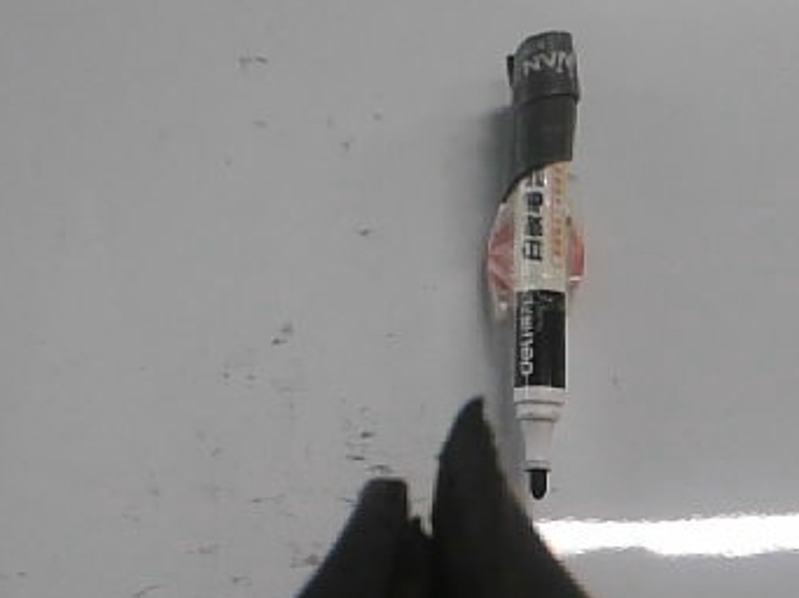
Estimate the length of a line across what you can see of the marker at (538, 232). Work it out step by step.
Physical size ~ 13.6 cm
Edge pixels: (536, 36), (543, 496)
Size in the image = sqrt((543 - 536)**2 + (496 - 36)**2) = 460 px
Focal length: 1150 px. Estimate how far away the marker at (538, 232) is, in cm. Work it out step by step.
Distance = focal length * physical size / size in the image = 1150 * 13.6 / 460 = 34.0 cm
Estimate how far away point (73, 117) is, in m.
0.369
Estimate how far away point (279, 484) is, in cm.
33.8
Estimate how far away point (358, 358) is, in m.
0.348
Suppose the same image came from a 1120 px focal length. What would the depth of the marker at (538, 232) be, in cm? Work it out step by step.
Distance = focal length * physical size / size in the image = 1120 * 13.6 / 460 = 33.1 cm
